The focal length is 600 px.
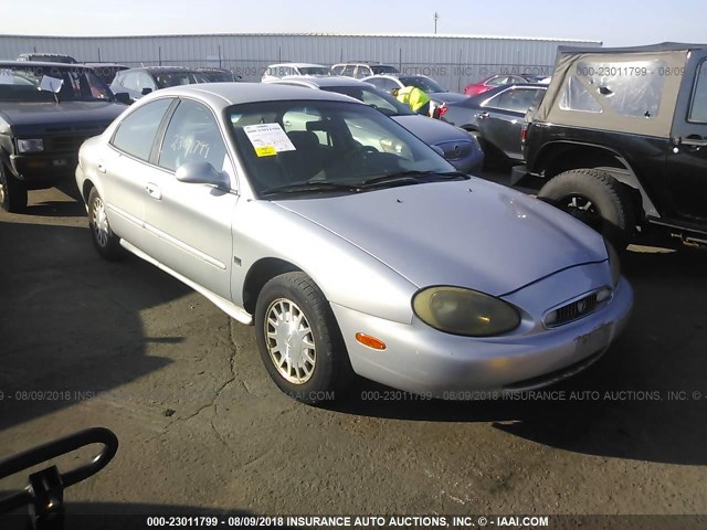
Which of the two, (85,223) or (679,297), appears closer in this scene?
(679,297)

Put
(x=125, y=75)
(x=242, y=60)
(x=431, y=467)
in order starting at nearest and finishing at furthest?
(x=431, y=467) → (x=125, y=75) → (x=242, y=60)

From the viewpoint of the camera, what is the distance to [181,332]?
4.00 meters

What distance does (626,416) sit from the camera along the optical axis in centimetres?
306

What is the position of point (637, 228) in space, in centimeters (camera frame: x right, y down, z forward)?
(253, -33, 537)

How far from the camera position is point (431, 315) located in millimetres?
2592

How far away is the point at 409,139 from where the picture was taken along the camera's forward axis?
169 inches

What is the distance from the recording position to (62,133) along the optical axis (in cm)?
666

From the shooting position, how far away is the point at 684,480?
2.61m

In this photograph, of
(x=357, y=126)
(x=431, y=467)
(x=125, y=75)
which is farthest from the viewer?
(x=125, y=75)

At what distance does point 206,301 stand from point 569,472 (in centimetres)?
284

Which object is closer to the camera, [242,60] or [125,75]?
[125,75]

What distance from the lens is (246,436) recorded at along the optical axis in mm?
2928

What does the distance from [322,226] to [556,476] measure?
1.57 m

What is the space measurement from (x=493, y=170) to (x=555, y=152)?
4.69 meters

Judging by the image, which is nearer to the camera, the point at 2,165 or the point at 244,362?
the point at 244,362

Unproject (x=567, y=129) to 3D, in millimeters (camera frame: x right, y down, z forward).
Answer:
(1811, -1146, 5102)

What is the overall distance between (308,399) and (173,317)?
1.59m

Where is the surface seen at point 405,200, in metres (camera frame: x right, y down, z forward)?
(0.30, -0.37, 3.40)

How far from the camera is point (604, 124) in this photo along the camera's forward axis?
4.86 m

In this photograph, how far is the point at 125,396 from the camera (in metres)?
3.26

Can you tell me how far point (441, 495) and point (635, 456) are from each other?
96 centimetres

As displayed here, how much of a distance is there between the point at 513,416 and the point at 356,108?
2.42 meters
